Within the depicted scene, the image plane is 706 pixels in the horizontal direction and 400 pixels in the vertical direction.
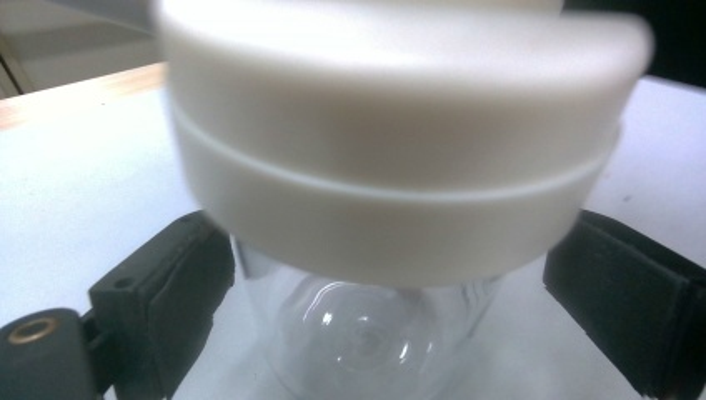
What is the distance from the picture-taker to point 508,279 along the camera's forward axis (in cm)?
16.0

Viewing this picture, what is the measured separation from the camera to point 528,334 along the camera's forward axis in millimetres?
140

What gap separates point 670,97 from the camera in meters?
0.32

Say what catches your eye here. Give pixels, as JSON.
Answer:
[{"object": "clear bottle", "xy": [367, 332]}]

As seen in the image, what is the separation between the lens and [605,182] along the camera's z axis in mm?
220

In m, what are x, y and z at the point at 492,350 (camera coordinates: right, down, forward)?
(0.053, 0.057, 0.134)

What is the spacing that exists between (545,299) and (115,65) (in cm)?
146.8

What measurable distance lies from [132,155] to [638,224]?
286 millimetres

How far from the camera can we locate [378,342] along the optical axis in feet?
0.44

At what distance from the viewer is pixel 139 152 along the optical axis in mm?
212

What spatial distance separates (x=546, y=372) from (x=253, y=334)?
107 mm

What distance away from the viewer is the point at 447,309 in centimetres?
14.6

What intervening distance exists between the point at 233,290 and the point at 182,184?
3.07 inches

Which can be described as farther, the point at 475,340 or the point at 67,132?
the point at 67,132

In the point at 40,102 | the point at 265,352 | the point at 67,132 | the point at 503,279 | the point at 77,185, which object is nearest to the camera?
the point at 265,352

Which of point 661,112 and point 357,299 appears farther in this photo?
point 661,112

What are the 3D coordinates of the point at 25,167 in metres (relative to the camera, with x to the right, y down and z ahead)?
(-0.177, -0.017, 0.194)

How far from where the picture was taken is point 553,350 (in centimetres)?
13.5
